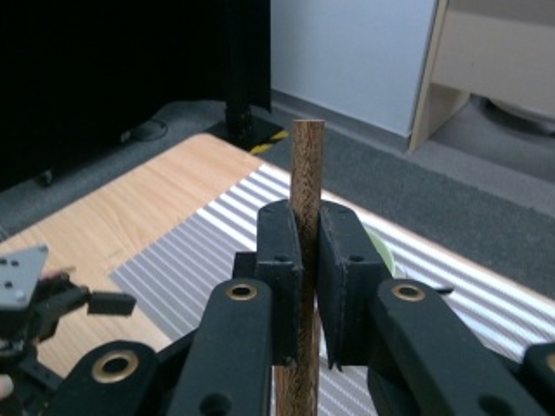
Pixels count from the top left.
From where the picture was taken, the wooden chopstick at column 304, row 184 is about 0.3 feet away.
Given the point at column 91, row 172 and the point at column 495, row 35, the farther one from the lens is the point at column 91, row 172.
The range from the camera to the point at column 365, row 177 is 5.0 feet.
